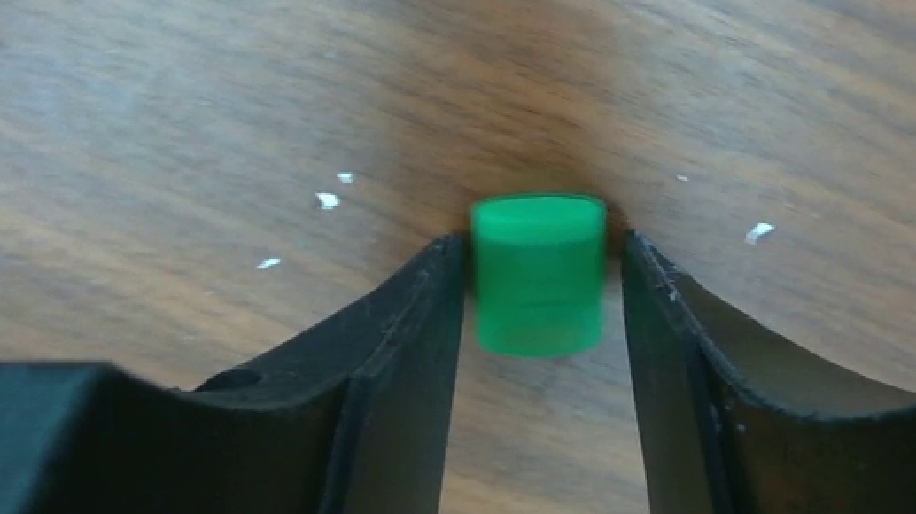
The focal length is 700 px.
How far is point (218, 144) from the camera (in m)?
0.140
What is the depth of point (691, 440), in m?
0.073
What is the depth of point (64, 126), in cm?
13.7
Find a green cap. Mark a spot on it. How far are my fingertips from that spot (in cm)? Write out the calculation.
Where the fingertips would meet: at (540, 247), depth ≈ 14.9 cm
Green cap: at (539, 241), depth ≈ 14.1 cm
Ahead = object depth - fingertip depth = 14.1 - 14.9 = -0.8 cm
Right of the fingertips ≈ 0.0 cm
Down from the fingertips ≈ -0.2 cm
Distance = √(ahead² + right² + down²) = √((-0.8)² + 0.0² + (-0.2)²) = 0.8 cm
